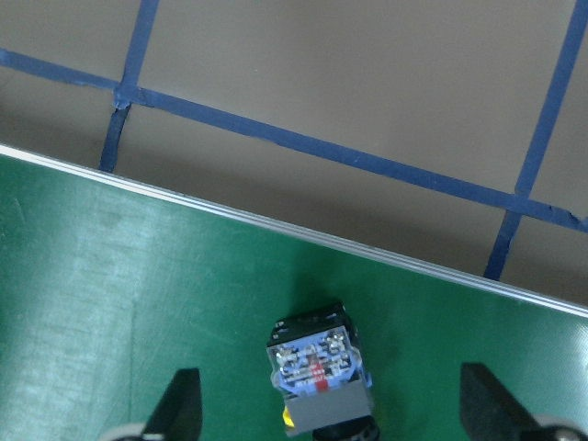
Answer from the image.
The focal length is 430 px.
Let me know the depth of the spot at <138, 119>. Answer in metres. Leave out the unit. 0.256
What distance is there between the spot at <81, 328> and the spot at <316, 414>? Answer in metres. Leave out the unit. 0.115
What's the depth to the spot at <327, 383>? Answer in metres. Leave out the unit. 0.171
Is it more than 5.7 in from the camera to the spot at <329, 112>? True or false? true
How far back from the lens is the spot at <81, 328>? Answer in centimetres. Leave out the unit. 19.9
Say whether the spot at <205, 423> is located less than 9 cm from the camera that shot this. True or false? false
